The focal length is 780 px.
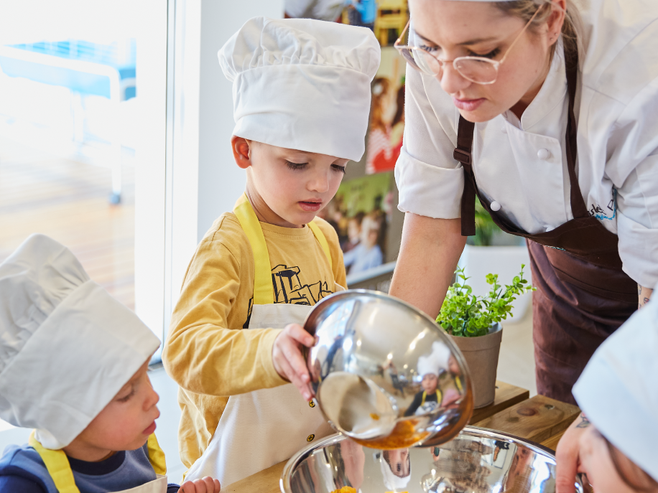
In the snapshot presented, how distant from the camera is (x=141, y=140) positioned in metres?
2.68

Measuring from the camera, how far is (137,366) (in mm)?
915

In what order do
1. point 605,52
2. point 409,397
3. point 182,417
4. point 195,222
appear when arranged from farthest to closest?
point 195,222 > point 182,417 > point 605,52 > point 409,397

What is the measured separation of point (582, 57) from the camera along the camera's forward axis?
1171mm

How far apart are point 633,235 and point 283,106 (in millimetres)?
560

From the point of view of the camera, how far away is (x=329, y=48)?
4.07ft

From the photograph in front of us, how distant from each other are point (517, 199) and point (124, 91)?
5.64 feet

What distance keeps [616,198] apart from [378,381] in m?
0.59

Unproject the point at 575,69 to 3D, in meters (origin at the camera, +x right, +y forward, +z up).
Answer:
(0.38, 1.19, 0.27)

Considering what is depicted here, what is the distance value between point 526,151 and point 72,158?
1.86 m

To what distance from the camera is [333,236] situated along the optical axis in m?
1.48

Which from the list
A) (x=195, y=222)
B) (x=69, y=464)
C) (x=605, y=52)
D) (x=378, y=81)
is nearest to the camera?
(x=69, y=464)

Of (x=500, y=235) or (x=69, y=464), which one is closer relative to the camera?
(x=69, y=464)

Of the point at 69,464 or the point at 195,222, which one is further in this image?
the point at 195,222

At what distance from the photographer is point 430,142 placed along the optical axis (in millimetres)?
1359

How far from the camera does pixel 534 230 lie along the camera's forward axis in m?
1.37

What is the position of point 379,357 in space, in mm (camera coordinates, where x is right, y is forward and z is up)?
(53, 813, -116)

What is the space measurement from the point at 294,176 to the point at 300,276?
179mm

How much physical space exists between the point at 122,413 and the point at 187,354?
133 millimetres

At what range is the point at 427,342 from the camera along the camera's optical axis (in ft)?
2.65

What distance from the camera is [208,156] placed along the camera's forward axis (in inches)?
98.0

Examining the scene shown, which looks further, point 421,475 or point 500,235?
point 500,235

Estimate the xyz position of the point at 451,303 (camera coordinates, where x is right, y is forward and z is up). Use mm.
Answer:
(219, 1390, -103)
